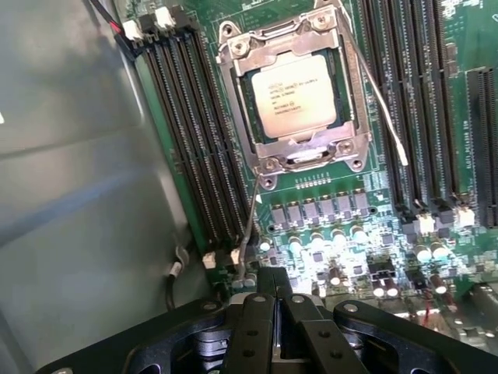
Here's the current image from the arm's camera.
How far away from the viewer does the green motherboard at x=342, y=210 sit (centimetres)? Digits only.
18.9
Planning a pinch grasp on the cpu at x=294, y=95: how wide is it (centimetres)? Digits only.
4.3
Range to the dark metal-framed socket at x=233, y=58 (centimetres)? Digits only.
17.5
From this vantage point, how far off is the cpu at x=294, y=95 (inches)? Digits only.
6.8
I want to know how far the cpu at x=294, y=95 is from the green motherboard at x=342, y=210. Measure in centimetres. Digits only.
7.5
